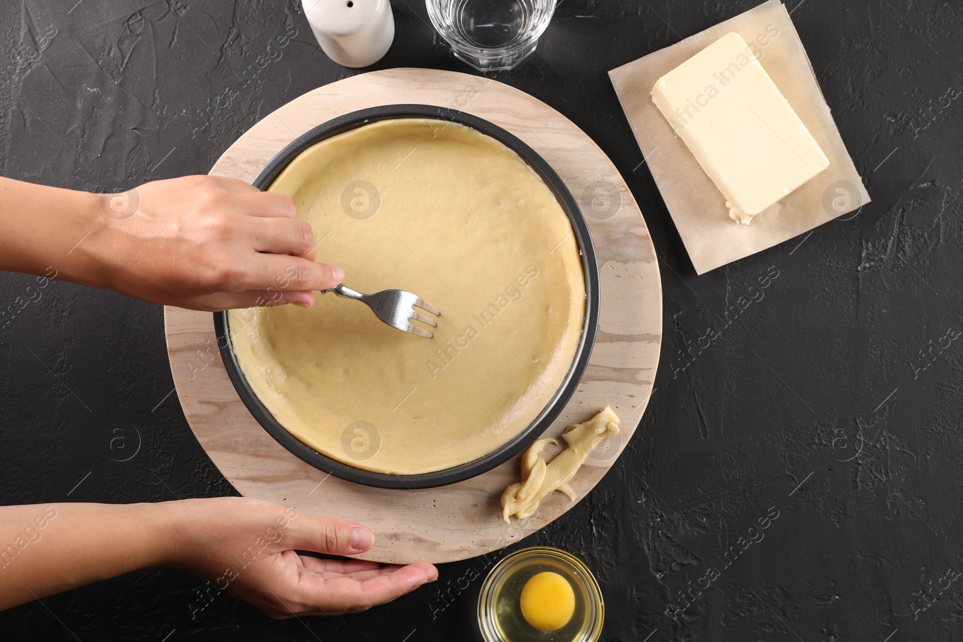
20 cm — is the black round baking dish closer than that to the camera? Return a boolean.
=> False
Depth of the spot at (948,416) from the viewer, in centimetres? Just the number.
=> 53.1
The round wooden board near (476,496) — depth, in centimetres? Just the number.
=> 47.4
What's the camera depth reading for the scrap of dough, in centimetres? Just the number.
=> 46.6
